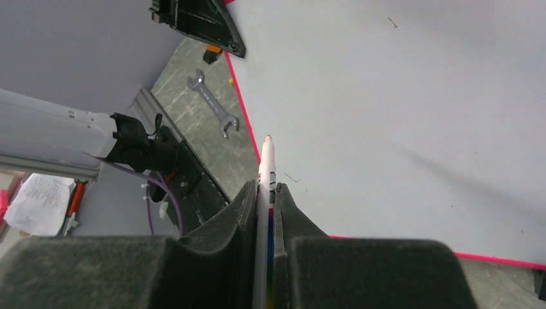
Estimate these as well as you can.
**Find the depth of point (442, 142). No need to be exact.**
approximately 24 centimetres

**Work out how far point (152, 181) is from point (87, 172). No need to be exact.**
approximately 34 centimetres

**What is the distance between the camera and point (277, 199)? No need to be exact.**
approximately 11 centimetres

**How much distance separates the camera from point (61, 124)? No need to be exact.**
approximately 42 centimetres

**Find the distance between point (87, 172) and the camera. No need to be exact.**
approximately 78 centimetres

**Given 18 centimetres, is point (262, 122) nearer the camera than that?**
nope

